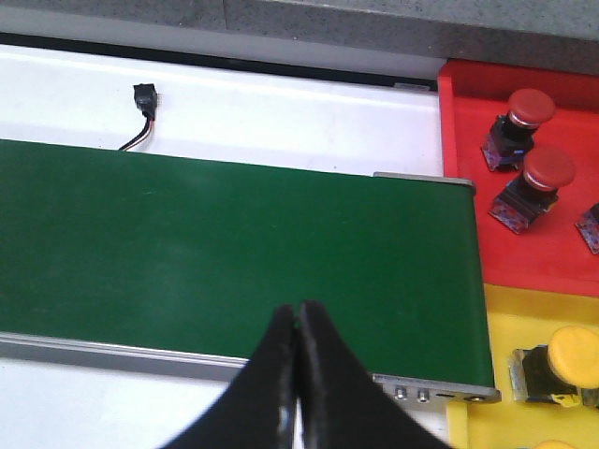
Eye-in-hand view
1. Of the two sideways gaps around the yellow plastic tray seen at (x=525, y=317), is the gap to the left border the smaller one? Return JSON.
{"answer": "no"}
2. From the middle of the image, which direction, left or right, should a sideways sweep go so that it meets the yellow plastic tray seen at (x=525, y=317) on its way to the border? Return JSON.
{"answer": "right"}
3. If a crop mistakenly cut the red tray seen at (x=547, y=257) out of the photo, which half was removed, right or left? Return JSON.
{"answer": "right"}
